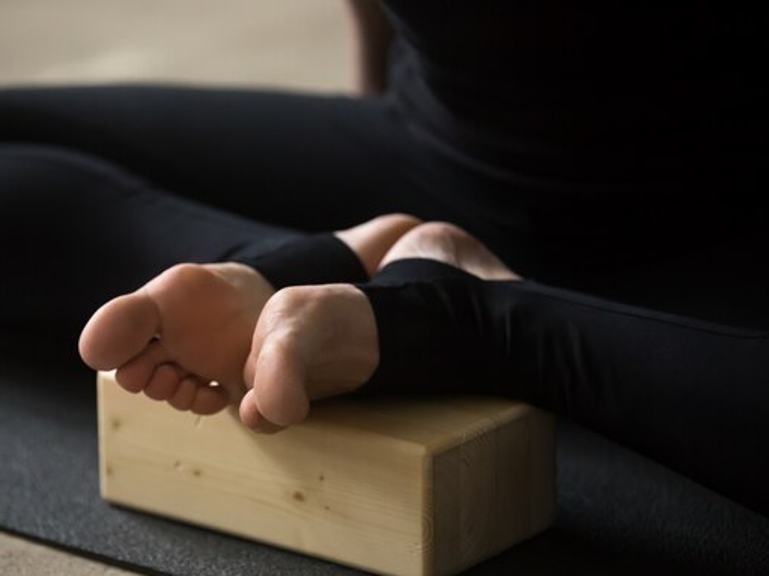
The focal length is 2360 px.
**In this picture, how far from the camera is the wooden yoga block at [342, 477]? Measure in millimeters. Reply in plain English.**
In camera coordinates, the wooden yoga block at [342, 477] has a depth of 1238 mm.

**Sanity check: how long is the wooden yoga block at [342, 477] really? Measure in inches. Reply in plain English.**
At full length, the wooden yoga block at [342, 477] measures close to 9.4 in.

